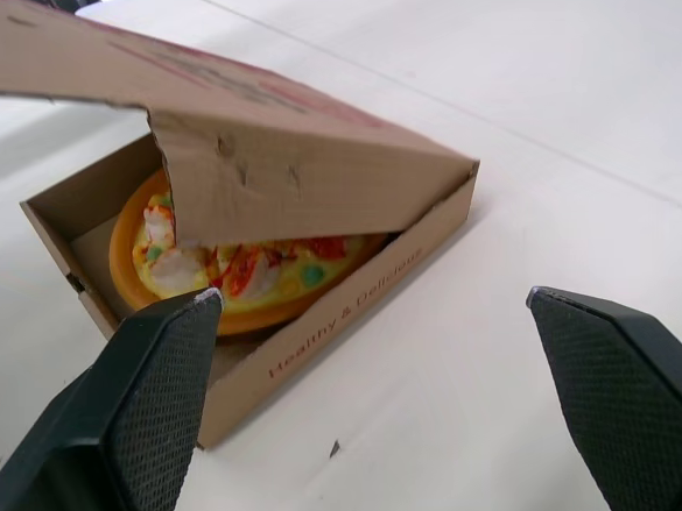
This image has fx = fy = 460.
Input: does the surface at (441, 167) exceed 11 cm in distance from the camera
Output: Yes
Input: From this vantage point, how far off is the box @ (320, 327)?
Output: 21.3 cm
Input: Of the surface at (583, 402) and the surface at (287, 290), which has the smaller depth?
Output: The surface at (583, 402)
Input: Which object, the surface at (286, 391) or the surface at (561, 139), has more distance to the camera?
Output: The surface at (561, 139)
Input: What's the camera depth reading for the surface at (373, 175)?
Output: 18.9 cm
Input: Depth of the surface at (385, 150) from the viewer?
Output: 18.4 cm
